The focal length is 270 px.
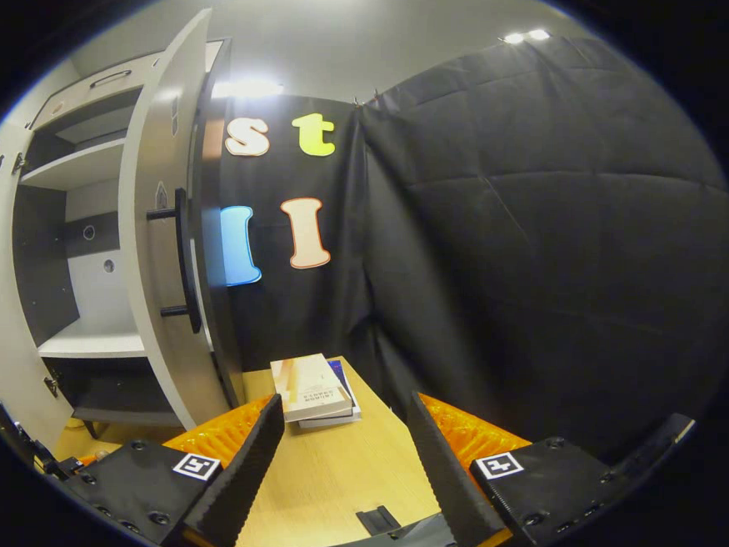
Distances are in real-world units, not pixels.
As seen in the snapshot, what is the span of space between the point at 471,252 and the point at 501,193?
0.21 m

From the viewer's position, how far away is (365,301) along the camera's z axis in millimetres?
1096

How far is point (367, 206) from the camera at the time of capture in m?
1.08

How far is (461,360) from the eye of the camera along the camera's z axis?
0.76 m

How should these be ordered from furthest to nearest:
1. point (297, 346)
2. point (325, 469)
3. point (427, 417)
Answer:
1. point (297, 346)
2. point (325, 469)
3. point (427, 417)

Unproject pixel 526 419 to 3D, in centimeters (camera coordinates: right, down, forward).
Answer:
(47.9, 45.9, 54.2)

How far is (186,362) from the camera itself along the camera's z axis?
0.23 meters

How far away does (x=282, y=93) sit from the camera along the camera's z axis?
93.6cm

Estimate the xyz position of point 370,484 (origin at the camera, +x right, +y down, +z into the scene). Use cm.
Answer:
(2.5, 51.8, 39.9)

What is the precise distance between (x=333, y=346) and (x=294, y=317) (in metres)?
0.23

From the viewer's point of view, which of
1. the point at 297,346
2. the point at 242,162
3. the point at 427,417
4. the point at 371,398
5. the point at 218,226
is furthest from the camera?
the point at 297,346

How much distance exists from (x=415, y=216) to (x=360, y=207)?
310 mm

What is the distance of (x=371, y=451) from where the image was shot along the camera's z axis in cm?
50.0

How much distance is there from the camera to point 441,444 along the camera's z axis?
0.08 m

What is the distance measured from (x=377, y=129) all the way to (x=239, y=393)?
3.914 feet

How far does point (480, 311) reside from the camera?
69.7cm

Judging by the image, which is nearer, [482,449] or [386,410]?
[482,449]

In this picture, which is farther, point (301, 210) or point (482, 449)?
point (301, 210)

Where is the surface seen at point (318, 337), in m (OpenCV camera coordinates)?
(-0.187, 0.297, 1.044)

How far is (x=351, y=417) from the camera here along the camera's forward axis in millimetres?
605

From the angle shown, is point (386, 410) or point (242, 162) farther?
point (242, 162)

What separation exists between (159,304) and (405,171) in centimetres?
90.4

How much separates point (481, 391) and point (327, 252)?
0.81m
